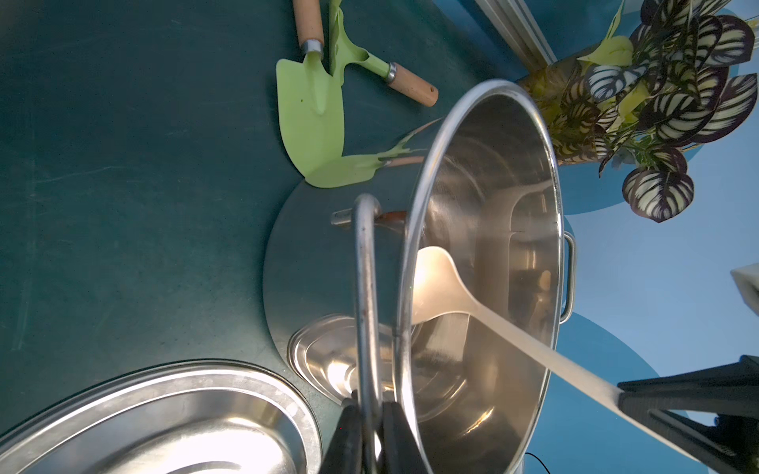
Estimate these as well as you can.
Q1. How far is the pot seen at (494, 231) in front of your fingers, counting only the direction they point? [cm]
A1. 20.4 cm

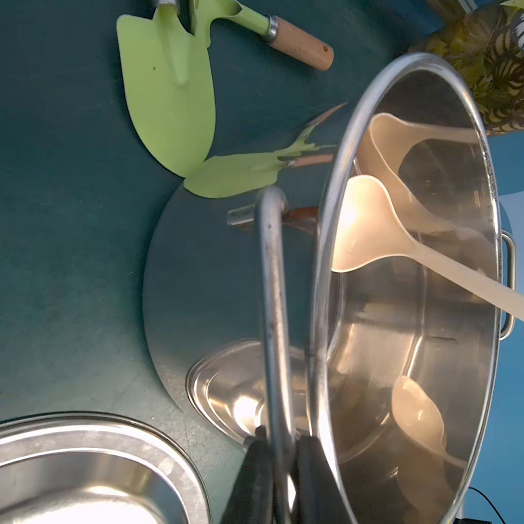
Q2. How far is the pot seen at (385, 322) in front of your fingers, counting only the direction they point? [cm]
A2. 19.4 cm

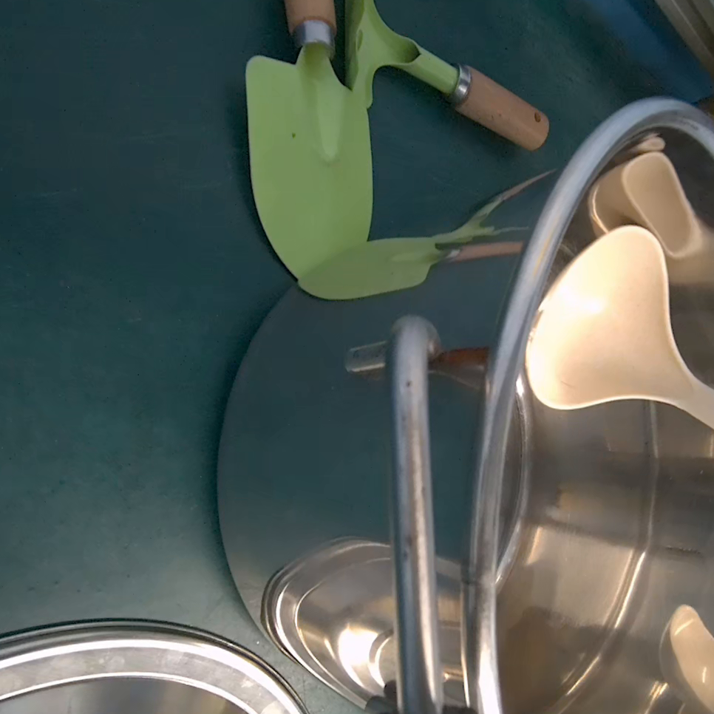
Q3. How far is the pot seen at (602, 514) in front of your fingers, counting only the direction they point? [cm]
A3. 18.7 cm

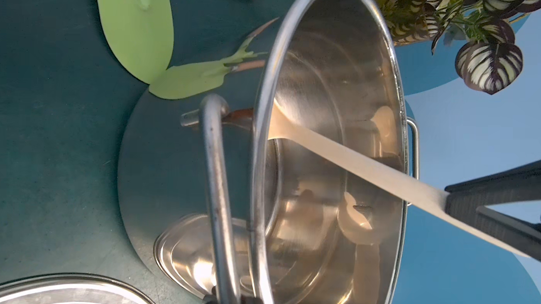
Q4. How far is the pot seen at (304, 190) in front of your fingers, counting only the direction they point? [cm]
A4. 19.5 cm

